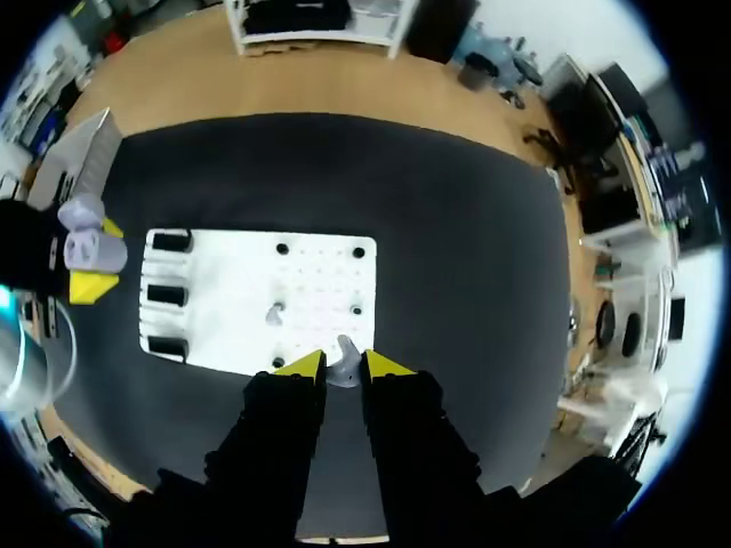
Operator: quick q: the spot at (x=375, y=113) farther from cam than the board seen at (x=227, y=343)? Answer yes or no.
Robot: Yes.
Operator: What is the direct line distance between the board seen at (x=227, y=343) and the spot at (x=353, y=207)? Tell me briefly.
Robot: ~21.2 centimetres
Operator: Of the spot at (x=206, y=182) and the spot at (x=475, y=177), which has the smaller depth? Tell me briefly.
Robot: Looks like the spot at (x=206, y=182).
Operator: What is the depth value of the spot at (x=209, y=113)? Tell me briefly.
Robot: Estimated at 105.9 centimetres.
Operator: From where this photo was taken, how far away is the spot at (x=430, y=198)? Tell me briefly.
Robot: 29.0 centimetres or so.
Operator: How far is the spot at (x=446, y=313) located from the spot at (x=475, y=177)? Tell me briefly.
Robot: I'd say 20.2 centimetres.
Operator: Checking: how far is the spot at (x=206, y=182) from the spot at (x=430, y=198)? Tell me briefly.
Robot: They're about 29.2 centimetres apart.
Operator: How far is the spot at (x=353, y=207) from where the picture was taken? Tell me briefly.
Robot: Roughly 27.7 centimetres from the viewpoint.
